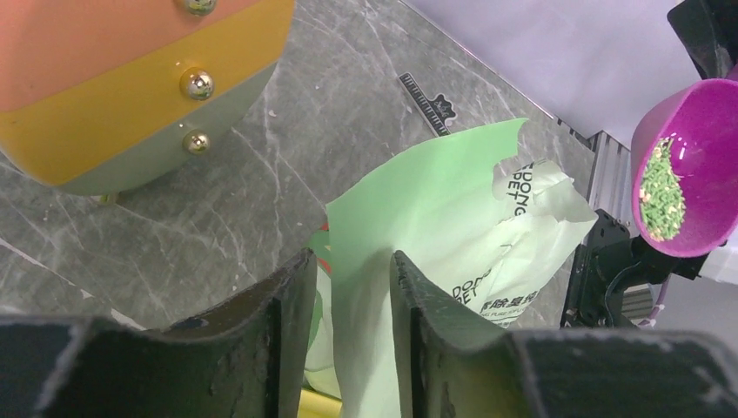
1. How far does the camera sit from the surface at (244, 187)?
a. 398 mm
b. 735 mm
a. 398 mm
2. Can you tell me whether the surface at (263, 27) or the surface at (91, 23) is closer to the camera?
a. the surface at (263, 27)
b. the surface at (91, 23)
b. the surface at (91, 23)
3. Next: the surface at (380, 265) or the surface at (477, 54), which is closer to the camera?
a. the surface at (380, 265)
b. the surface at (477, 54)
a. the surface at (380, 265)
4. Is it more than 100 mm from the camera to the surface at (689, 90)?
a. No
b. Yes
b. Yes
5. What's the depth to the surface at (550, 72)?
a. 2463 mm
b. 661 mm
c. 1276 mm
b. 661 mm
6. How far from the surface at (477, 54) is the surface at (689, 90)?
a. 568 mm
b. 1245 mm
a. 568 mm
